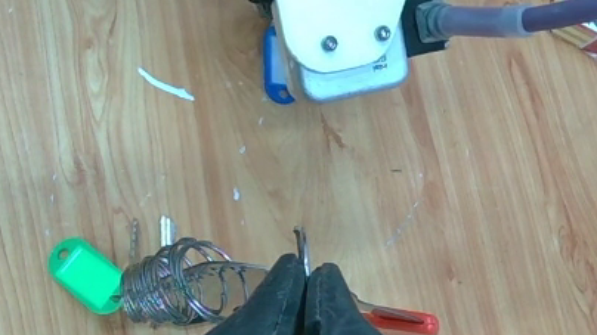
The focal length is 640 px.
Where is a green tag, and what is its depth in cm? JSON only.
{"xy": [89, 275], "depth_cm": 29.4}
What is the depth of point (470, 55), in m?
0.439
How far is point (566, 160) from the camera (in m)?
0.451
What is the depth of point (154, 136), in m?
0.341
